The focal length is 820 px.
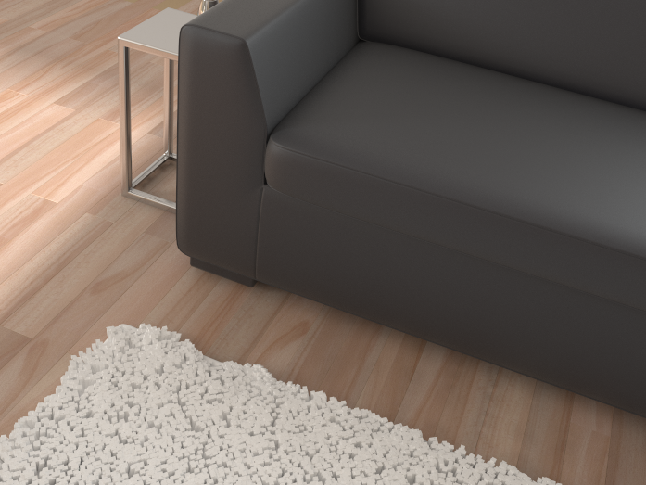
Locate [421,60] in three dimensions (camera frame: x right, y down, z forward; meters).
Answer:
(0.25, -0.45, 1.99)

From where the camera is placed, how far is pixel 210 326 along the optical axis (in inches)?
74.2

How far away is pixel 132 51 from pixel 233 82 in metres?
1.42

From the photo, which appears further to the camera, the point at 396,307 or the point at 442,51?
the point at 442,51

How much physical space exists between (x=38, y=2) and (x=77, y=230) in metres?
1.48

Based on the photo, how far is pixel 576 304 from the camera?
5.32ft

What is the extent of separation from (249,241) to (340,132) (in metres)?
0.35

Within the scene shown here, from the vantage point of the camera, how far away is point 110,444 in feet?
5.18

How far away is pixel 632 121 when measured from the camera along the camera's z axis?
1851 mm

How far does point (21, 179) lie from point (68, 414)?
86 centimetres

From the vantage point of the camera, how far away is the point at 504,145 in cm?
170

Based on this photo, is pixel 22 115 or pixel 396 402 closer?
pixel 396 402

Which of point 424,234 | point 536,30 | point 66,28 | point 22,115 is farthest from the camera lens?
point 66,28

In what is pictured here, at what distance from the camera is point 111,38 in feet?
9.77

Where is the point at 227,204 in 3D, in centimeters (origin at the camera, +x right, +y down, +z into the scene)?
(-21, -9, 183)

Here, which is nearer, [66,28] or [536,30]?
[536,30]

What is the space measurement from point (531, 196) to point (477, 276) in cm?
21

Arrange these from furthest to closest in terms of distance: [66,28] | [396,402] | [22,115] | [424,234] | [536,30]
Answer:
[66,28]
[22,115]
[536,30]
[396,402]
[424,234]

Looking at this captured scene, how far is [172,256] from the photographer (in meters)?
2.06

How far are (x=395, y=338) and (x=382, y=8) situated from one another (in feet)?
2.70

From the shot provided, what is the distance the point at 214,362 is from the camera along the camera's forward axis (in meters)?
1.79

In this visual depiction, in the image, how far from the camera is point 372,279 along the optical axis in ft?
5.86

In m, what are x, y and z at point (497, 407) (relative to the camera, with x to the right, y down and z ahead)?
(0.37, 0.35, 1.78)
